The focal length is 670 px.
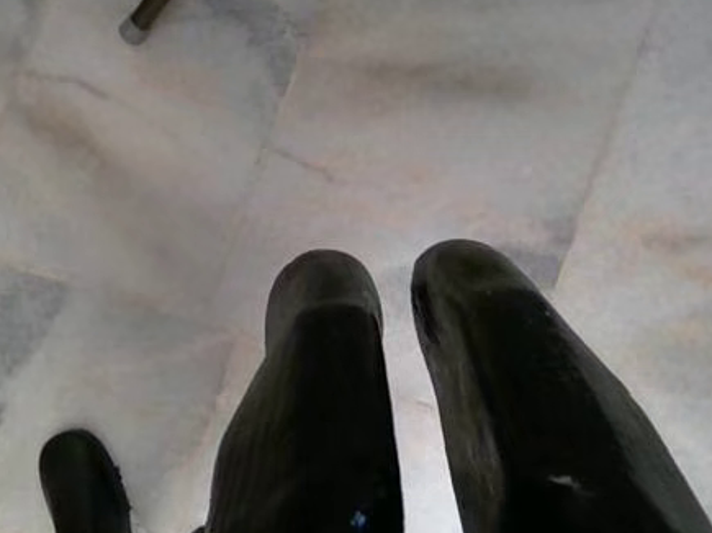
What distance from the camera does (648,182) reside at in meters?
0.680

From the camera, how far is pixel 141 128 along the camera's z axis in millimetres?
676

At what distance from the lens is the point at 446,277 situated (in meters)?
0.084

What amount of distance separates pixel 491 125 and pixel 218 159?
28.2 centimetres

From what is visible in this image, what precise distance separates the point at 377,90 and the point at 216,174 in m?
0.186

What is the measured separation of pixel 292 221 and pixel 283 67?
163 millimetres

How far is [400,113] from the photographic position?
0.681 metres

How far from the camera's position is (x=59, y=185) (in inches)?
26.32

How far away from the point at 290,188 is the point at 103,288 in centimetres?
21.4

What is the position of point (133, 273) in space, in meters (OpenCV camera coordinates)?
(-0.225, 0.008, 0.659)

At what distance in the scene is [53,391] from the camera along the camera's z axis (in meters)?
0.646

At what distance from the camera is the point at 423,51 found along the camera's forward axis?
689 millimetres

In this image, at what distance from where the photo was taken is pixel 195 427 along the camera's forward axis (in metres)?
0.643

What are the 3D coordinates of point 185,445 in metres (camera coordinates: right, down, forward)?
(-0.166, 0.175, 0.641)

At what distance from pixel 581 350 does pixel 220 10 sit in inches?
27.60

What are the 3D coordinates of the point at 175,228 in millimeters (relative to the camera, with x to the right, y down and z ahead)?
(-183, -39, 664)

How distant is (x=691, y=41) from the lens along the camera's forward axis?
0.697 metres

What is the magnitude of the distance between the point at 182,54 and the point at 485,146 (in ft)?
1.082
